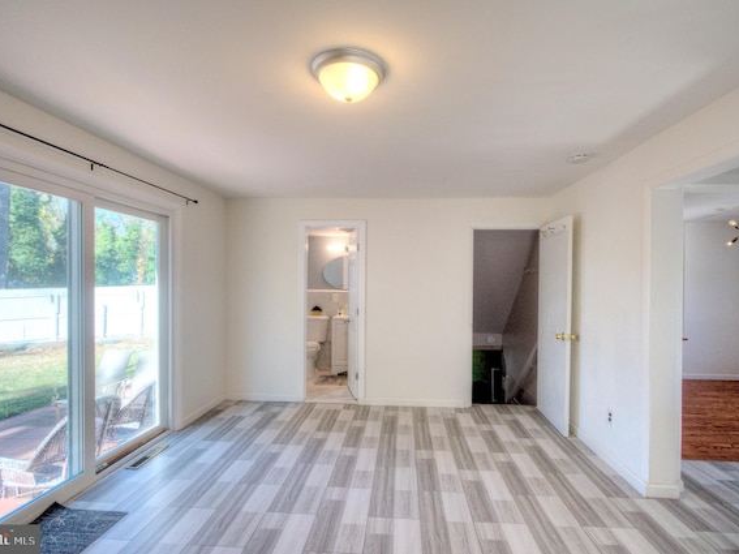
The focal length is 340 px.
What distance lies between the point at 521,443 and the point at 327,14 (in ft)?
10.8

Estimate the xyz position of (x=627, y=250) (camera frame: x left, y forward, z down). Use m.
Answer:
(-1.85, 2.47, -0.19)

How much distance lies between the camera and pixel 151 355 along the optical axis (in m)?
3.02

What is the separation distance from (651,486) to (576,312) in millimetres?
1398

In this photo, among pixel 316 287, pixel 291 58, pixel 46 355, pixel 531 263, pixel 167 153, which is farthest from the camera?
pixel 316 287

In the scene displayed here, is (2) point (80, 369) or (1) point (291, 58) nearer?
(1) point (291, 58)

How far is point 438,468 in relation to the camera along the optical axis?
8.40 ft

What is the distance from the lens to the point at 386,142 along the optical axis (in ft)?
7.51

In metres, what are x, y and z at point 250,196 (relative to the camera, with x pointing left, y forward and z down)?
(1.35, 3.88, -0.92)

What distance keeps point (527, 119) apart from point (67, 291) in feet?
9.79

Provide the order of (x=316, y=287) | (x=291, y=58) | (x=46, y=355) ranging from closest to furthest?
(x=291, y=58), (x=46, y=355), (x=316, y=287)

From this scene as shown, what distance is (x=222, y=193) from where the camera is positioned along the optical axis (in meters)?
3.78

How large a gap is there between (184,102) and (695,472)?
4180 mm

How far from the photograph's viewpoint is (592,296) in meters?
2.93

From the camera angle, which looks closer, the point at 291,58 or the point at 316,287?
the point at 291,58

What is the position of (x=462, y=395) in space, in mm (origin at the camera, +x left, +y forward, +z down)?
(-1037, 3864, 1333)

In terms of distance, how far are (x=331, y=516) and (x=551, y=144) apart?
8.94ft

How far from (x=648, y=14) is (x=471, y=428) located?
3.17 m

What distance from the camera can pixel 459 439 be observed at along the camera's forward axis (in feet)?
10.00

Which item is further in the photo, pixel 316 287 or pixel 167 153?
pixel 316 287

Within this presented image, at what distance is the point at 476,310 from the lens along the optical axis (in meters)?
5.50

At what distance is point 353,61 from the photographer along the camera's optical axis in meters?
1.38

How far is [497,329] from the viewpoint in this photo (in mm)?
5716
